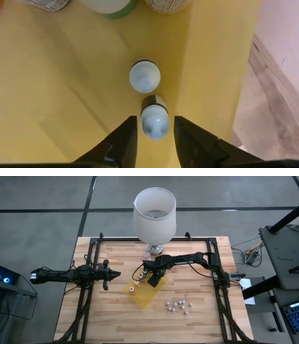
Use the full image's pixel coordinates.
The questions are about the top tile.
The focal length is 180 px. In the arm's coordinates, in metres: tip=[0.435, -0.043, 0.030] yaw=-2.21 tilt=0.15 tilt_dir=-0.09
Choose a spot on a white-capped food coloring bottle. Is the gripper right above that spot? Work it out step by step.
White-capped food coloring bottle: pixel (154, 118)
Going straight down, the gripper lands at: (159, 125)
Gap right in the picture ≈ -0.003 m
Gap up in the picture ≈ 0.007 m
Picture right, in the arm's axes = (cos(yaw), sin(yaw)) = (cos(-2.21), sin(-2.21)) = (-0.597, -0.803)
Picture up, in the arm's axes = (-sin(yaw), cos(yaw)) = (0.803, -0.597)
Move = gap right · picture right + gap up · picture up = -0.003 · (-0.597, -0.803) + 0.007 · (0.803, -0.597) = (0.007, -0.002) m
New position = tip + move = (0.435, -0.043) + (0.007, -0.002) = (0.442, -0.045) m
Length of the move = √(0.007² + (-0.002)²) = 0.007 m
Lined up (within 0.02 m)? 0.007 < 0.02, so yes
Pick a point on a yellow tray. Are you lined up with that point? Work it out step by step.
Yellow tray: pixel (47, 101)
Going straight down, the gripper lands at: (159, 125)
Gap right in the picture ≈ -0.088 m
Gap up in the picture ≈ 0.003 m
Picture right, in the arm's axes = (cos(yaw), sin(yaw)) = (cos(-2.21), sin(-2.21)) = (-0.597, -0.803)
Picture up, in the arm's axes = (-sin(yaw), cos(yaw)) = (0.803, -0.597)
Move = gap right · picture right + gap up · picture up = -0.088 · (-0.597, -0.803) + 0.003 · (0.803, -0.597) = (0.055, 0.069) m
New position = tip + move = (0.435, -0.043) + (0.055, 0.069) = (0.490, 0.026) m
Length of the move = √(0.055² + 0.069²) = 0.088 m
Lined up (within 0.02 m)? 0.088 ≥ 0.02, so no
